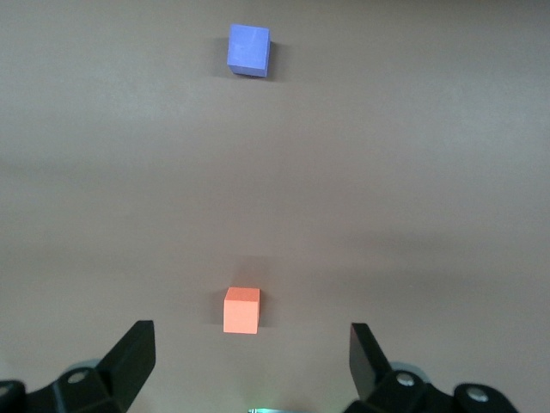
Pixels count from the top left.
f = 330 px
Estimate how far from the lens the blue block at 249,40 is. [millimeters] 505 millimeters.
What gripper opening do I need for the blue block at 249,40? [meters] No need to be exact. Around 0.06 meters across.
